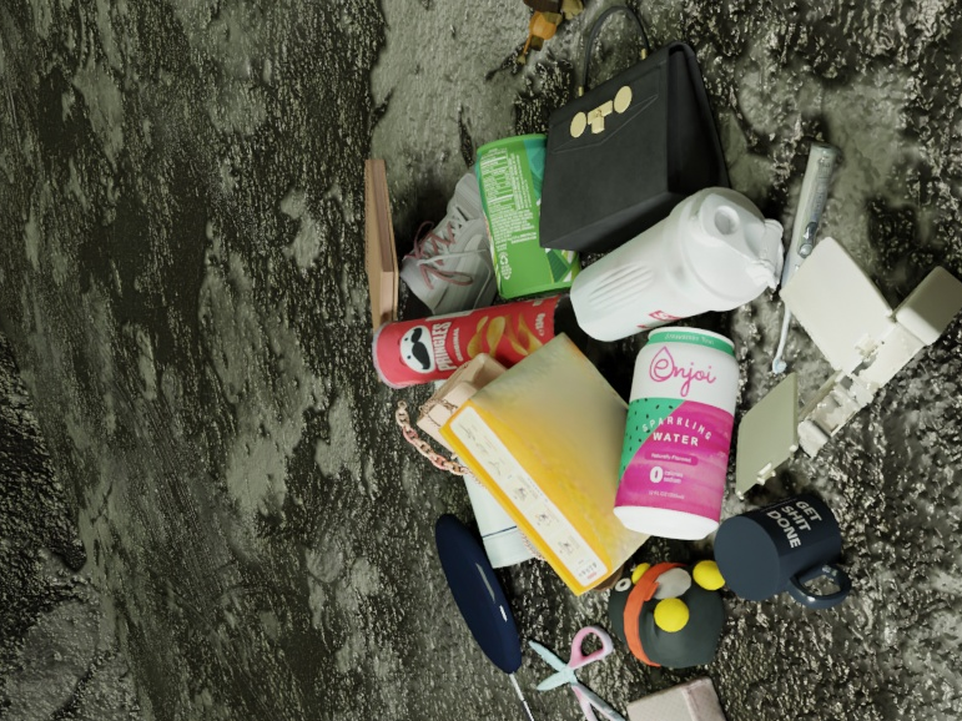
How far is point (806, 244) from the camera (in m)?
0.885
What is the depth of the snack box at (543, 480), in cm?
102.6
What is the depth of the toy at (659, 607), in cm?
105.9
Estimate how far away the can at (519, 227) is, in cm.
109.8
